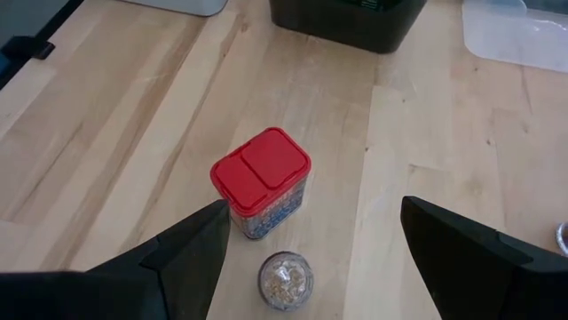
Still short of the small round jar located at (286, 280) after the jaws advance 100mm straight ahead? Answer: No
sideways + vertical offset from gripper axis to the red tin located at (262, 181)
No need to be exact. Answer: 3cm to the left, then 3cm down
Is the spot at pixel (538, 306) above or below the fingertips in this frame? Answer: Below
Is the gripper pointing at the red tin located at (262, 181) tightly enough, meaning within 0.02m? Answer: No
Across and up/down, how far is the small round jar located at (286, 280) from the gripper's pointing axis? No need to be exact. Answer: 1cm to the left, then 9cm down
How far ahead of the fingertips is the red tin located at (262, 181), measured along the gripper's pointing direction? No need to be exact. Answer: 8cm
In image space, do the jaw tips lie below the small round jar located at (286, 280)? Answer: No
